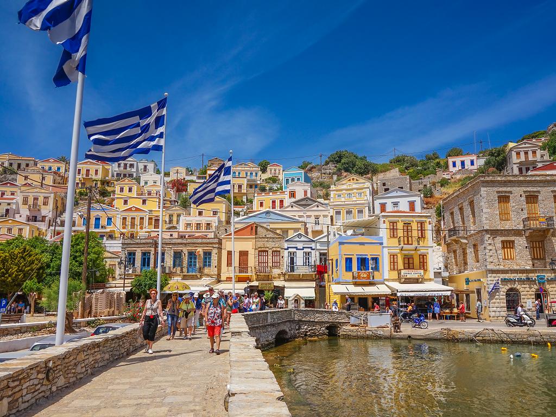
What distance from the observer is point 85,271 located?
2780cm

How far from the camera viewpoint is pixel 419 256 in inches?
1650

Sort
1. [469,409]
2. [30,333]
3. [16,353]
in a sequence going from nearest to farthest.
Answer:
[16,353], [469,409], [30,333]

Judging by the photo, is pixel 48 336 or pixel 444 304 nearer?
pixel 48 336

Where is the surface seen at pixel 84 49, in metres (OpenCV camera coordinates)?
(-4.85, -3.99, 10.68)

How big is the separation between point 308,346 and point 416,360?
8488 millimetres

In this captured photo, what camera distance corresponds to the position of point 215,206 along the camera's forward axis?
7375 cm

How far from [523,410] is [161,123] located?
58.7ft

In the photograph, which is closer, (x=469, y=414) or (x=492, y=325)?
(x=469, y=414)

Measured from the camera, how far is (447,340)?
28375 mm

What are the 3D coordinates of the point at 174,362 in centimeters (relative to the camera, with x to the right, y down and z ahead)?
(-287, 428, 1177)

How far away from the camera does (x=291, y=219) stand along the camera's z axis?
53062 mm

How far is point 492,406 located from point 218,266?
32.8 m

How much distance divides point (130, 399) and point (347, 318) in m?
27.7

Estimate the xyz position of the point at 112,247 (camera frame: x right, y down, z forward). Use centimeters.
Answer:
(-2011, 479, 5166)

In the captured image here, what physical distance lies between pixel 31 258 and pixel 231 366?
40.6 m

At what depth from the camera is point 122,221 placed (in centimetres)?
6631

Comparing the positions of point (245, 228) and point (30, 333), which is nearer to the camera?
point (30, 333)

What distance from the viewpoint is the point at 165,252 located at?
4553 centimetres

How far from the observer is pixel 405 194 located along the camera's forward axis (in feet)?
188

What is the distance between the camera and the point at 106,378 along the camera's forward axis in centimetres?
967

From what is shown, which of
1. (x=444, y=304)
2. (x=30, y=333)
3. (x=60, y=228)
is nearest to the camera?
(x=30, y=333)

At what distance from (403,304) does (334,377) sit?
787 inches
